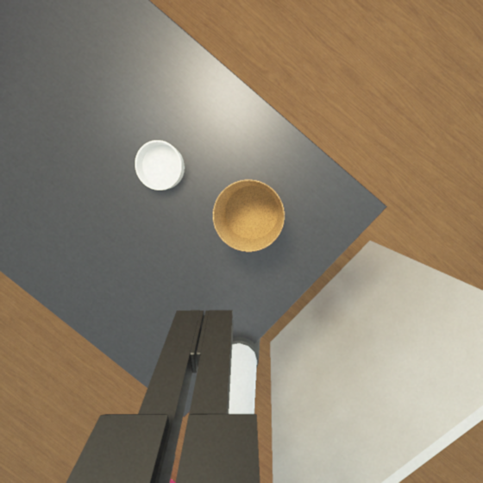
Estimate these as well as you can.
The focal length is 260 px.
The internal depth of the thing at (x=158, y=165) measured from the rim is 24 millimetres.
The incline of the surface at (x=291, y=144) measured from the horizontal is 0 deg.
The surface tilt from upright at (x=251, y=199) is 90 deg.
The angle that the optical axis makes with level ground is 78 deg.
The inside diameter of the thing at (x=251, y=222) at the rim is 124 millimetres.
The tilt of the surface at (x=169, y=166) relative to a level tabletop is 0 deg.
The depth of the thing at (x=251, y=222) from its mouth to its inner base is 95 millimetres.
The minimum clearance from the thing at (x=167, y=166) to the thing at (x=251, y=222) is 105 millimetres.
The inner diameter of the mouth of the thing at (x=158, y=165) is 93 millimetres.
